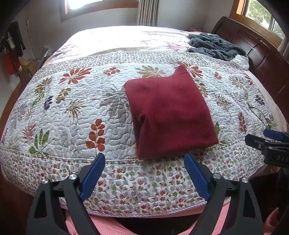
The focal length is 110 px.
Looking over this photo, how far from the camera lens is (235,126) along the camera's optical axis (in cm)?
34.4

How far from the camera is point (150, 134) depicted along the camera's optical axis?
0.848ft

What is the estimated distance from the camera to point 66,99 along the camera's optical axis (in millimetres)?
345

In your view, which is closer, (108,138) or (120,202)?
(120,202)

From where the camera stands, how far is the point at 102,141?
0.951 feet

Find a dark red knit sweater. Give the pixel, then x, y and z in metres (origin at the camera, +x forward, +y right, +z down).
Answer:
(170, 114), at (0.294, 0.068, -0.024)

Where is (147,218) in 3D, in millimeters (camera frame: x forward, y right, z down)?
(205, 7, 242)

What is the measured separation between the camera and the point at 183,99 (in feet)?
1.071

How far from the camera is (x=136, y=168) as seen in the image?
26.6 cm

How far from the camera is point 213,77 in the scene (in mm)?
499

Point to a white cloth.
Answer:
(241,60)

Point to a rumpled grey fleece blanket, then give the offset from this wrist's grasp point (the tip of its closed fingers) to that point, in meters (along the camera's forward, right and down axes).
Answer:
[215, 45], offset (0.552, 0.657, -0.759)

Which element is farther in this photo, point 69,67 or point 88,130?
point 69,67

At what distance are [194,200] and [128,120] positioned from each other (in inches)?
11.92

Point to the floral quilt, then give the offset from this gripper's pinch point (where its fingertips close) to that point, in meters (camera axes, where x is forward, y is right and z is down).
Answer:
(72, 111), offset (0.188, -0.245, -0.072)

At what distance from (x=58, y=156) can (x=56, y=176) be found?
0.059 meters

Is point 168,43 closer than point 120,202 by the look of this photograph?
No

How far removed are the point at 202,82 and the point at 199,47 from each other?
0.593m

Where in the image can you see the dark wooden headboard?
(263, 59)

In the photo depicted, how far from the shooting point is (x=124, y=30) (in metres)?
0.890

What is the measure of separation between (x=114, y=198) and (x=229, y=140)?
16.31 inches

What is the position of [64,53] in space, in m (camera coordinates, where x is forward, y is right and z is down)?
(0.612, -0.686, -0.596)
